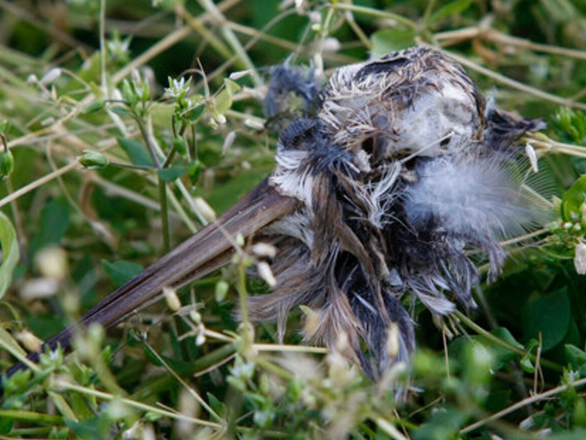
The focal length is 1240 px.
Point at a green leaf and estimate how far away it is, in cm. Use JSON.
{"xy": [8, 258], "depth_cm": 22.2}
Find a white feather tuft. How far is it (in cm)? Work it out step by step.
Position in the image: (472, 198)
Opposite edges: (405, 189), (543, 209)
Size in the image = sqrt((543 - 405)^2 + (209 - 189)^2) = 139 px
Actual size ≈ 2.4 cm
Distance from the camera = focal length * actual size / size in the image = 1240 * 2.4 / 139 = 21.4 cm
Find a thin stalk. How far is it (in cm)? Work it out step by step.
Position in the image: (133, 404)
Opposite edges: (53, 383), (222, 427)
Size in the image = sqrt((222 - 53)^2 + (427 - 383)^2) = 175 px
Actual size ≈ 2.8 cm
Distance from the camera = focal length * actual size / size in the image = 1240 * 2.8 / 175 = 19.8 cm
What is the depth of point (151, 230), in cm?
28.5
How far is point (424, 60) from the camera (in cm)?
22.5
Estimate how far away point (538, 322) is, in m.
0.23
